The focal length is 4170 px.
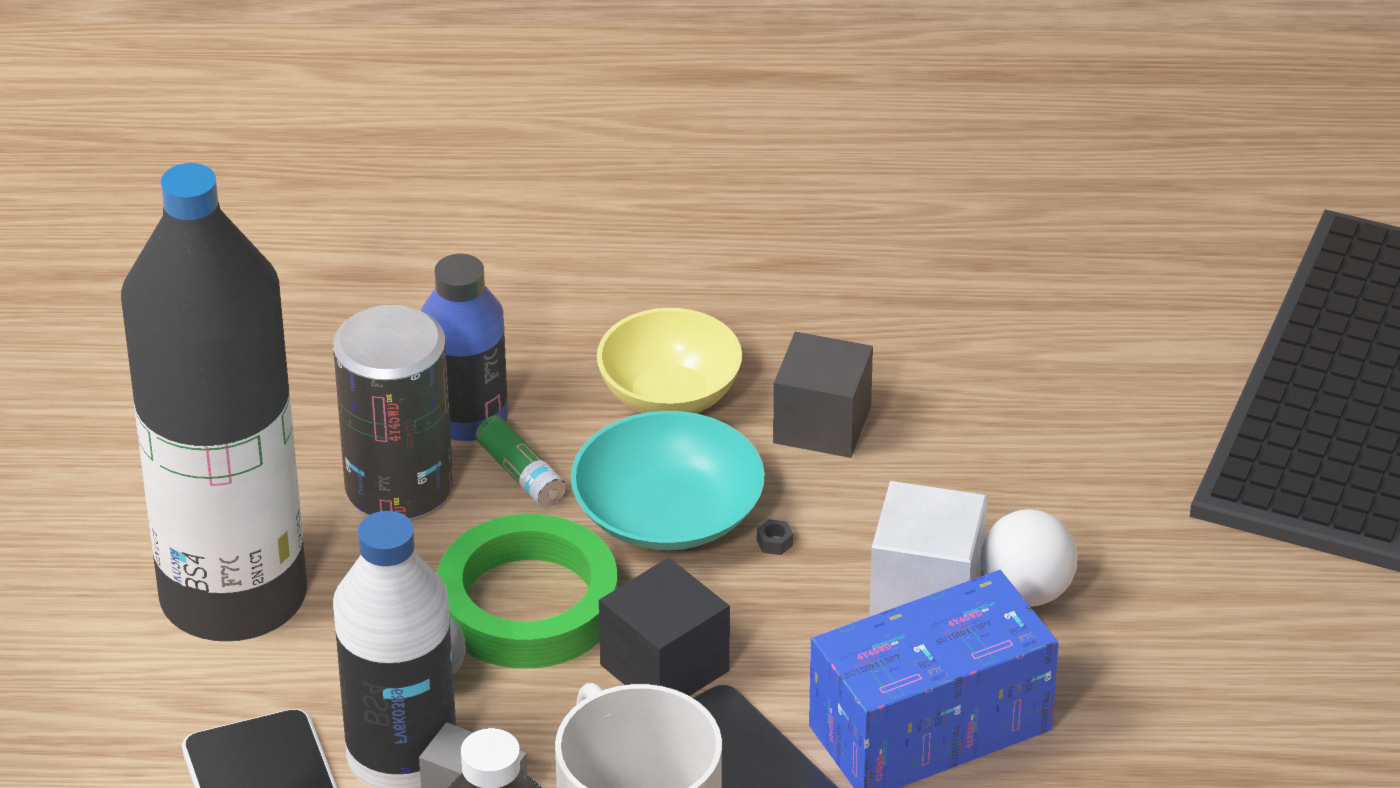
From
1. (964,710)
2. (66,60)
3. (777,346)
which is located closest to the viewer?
(964,710)

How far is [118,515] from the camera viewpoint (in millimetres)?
2523

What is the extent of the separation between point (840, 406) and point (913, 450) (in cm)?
6.1

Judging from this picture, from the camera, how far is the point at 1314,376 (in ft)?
8.49

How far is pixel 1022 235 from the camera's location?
2718 millimetres

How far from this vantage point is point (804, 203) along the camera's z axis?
2.74 metres

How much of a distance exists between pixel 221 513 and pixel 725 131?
22.43 inches

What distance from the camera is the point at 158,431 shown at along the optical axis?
7.690 ft

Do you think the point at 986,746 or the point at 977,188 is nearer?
the point at 986,746

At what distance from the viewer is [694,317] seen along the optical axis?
2.61 metres

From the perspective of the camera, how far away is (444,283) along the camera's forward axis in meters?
2.50

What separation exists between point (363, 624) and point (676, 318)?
1.375ft

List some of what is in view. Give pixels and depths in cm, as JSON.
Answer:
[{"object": "bowl", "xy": [667, 479], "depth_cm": 253.9}, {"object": "box", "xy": [932, 683], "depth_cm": 231.4}]

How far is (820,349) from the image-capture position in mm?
2559

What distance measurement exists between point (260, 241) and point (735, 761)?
561 mm

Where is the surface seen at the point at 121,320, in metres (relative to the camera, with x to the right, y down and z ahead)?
(-0.368, -0.047, 2.657)

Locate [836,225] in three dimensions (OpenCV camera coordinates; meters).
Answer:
(0.089, -0.110, 2.726)

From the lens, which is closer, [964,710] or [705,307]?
[964,710]
